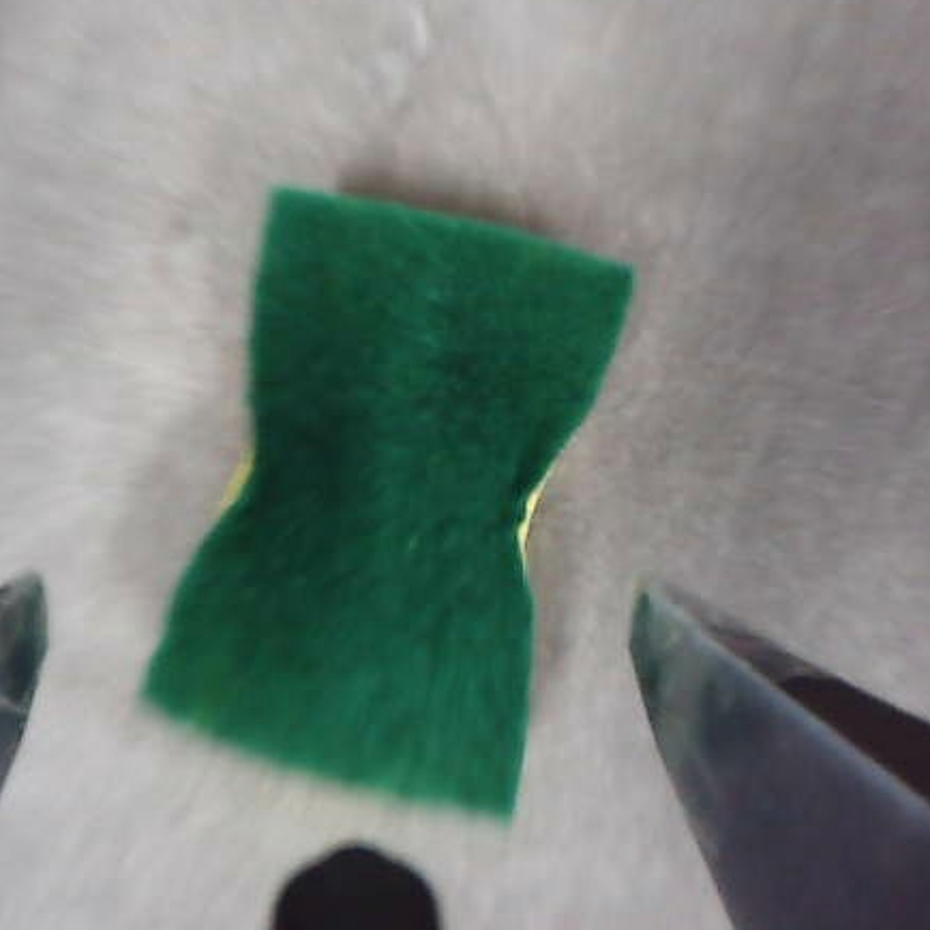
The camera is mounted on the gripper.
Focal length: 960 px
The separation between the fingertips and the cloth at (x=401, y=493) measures 0.04 m.
